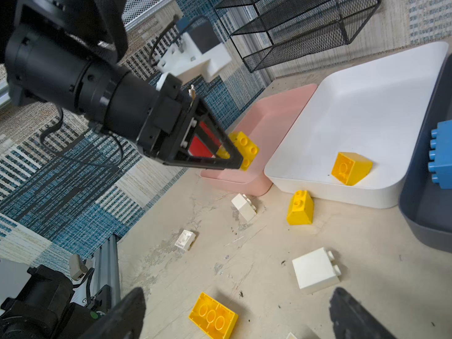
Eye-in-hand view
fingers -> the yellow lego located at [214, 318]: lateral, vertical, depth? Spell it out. three centimetres to the left / fifteen centimetres down / nine centimetres forward
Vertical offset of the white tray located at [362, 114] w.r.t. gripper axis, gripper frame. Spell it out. two centimetres up
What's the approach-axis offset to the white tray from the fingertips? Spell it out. twenty-nine centimetres
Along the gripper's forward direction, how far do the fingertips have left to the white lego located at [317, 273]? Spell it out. nine centimetres
